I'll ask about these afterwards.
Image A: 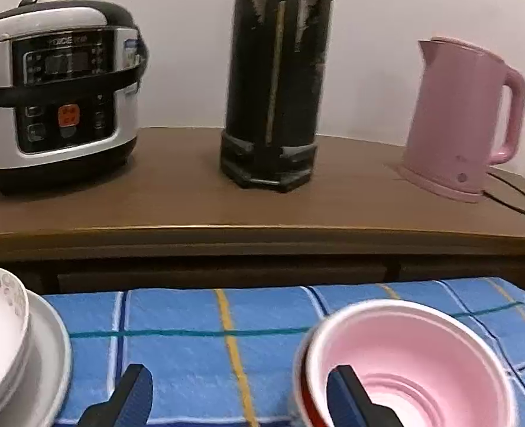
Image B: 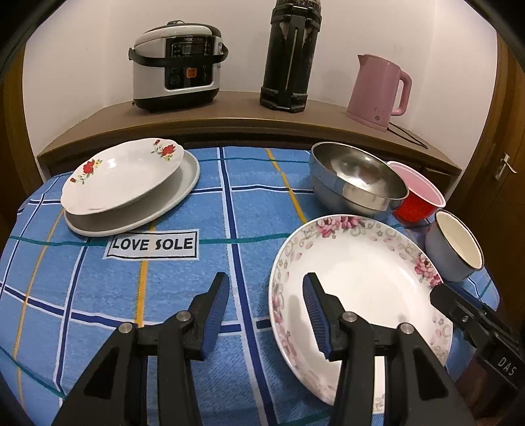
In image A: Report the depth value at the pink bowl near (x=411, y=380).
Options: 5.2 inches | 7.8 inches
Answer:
7.8 inches
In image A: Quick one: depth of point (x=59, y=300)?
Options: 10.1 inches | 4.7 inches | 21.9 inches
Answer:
10.1 inches
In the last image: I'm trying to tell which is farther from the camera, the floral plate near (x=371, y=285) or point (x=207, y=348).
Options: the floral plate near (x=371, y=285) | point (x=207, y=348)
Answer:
the floral plate near (x=371, y=285)
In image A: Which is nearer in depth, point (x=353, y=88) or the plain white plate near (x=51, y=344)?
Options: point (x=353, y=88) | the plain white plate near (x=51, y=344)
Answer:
the plain white plate near (x=51, y=344)
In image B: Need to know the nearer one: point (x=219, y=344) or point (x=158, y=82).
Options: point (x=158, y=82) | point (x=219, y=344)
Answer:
point (x=219, y=344)
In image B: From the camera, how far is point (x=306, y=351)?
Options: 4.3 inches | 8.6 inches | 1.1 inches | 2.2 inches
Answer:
4.3 inches
